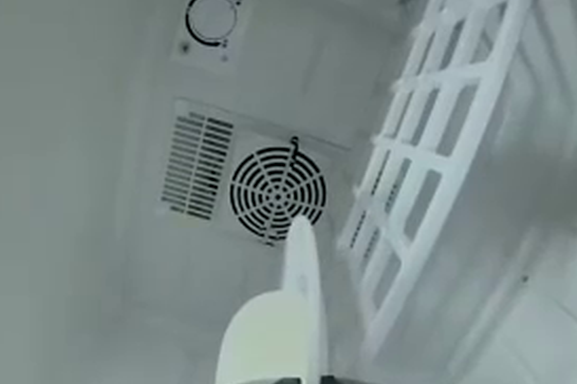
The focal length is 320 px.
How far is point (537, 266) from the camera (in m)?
0.27
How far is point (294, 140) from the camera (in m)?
0.25
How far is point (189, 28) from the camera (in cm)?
21.6
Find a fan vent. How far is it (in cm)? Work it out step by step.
Position in the image: (261, 193)
Opposite edges: (234, 215), (318, 165)
Apparent span = sqrt((318 - 234)^2 + (215 - 165)^2) = 98 px
Physical span: about 8.2 cm
Distance from the camera = focal length * physical span / apparent span = 320 * 8.2 / 98 = 26.8 cm
